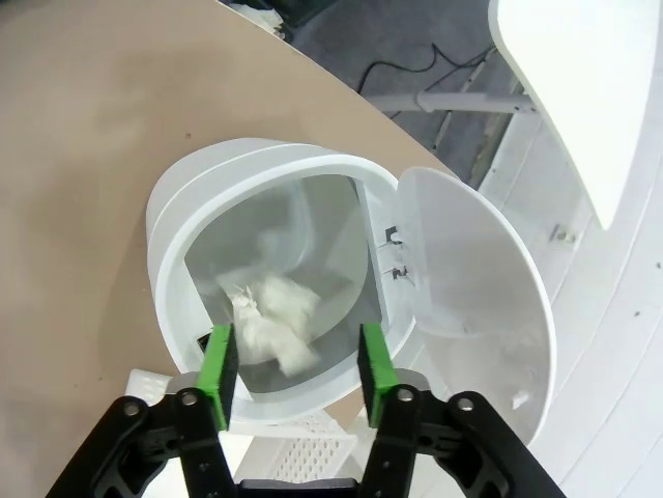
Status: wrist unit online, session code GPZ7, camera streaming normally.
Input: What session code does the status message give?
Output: GPZ7
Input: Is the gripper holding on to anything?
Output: No, nothing is clamped between its green-tipped fingers, though a crumpled whitish item lies beyond them.
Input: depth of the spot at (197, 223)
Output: Approx. 5.3 inches
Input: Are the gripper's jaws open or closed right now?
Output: Open
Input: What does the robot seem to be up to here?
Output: It seems to be dropping a crumpled whitish item into a white container, or picking it out.
